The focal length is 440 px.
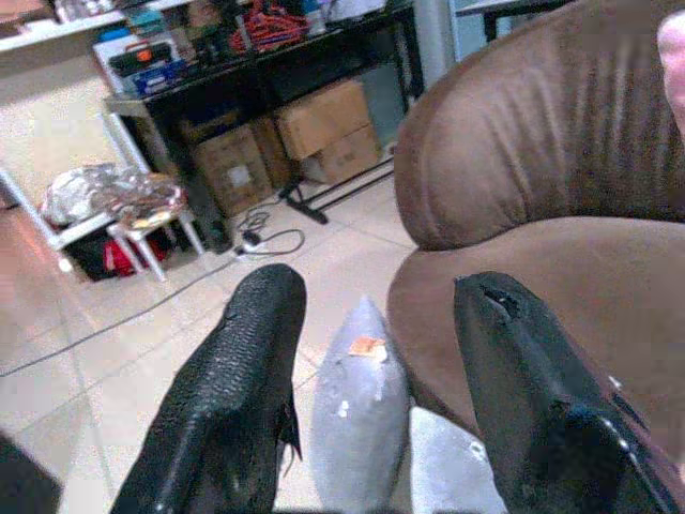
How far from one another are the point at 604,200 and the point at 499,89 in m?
0.286

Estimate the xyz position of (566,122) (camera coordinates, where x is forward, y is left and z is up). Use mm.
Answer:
(791, -402, 242)

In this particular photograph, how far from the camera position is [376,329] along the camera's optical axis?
749 mm

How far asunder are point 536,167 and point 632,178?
0.158 meters

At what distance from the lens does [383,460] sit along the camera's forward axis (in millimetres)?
703

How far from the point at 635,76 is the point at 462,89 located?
280 mm

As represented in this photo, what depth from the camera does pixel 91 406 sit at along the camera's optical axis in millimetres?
1344

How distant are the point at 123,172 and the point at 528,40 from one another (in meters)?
1.522

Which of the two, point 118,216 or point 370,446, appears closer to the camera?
point 370,446

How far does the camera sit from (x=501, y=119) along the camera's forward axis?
80.3cm

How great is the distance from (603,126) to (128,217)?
1.640 metres

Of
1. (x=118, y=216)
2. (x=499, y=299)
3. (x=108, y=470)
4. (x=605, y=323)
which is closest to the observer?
(x=499, y=299)

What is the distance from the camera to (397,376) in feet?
2.188

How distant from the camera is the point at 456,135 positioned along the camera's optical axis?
2.606 ft

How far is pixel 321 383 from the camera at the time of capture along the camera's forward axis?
0.774 m

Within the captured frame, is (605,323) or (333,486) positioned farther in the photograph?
(333,486)

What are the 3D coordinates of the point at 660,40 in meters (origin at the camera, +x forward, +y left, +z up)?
(0.280, -0.202, 0.138)

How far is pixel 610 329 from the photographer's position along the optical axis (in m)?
0.561

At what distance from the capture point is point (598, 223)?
806 mm

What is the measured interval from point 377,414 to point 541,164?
54.9cm

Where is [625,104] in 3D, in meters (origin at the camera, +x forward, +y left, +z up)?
(0.741, -0.478, 0.258)

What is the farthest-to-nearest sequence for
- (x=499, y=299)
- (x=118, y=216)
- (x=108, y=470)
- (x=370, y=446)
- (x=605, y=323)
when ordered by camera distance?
(x=118, y=216), (x=108, y=470), (x=370, y=446), (x=605, y=323), (x=499, y=299)

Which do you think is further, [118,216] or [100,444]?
[118,216]
